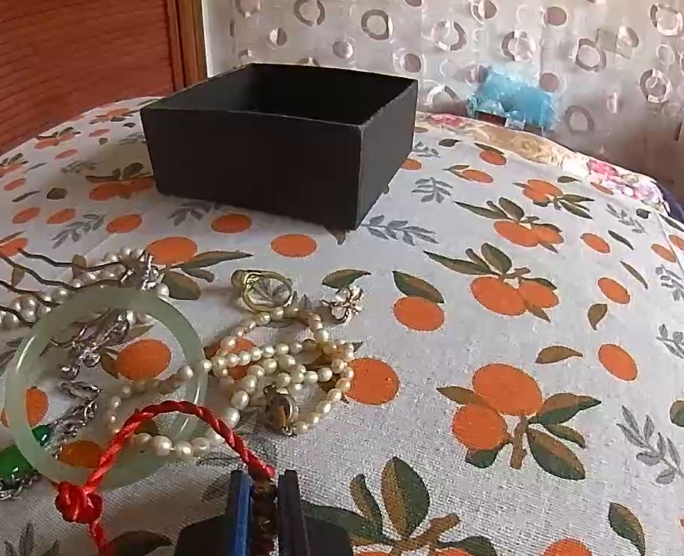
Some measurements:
So is point (608, 379) further from the camera than 30 centimetres, would you say?
(a) No
(b) Yes
(a) No
How far is point (42, 372) from where the picture was taken?
(a) 89.1 centimetres
(b) 48.8 centimetres
(c) 26.7 centimetres
(d) 14.6 centimetres
(d) 14.6 centimetres
From this vantage point, how far off is point (66, 53)?
(a) 125.3 centimetres
(b) 86.3 centimetres
(b) 86.3 centimetres
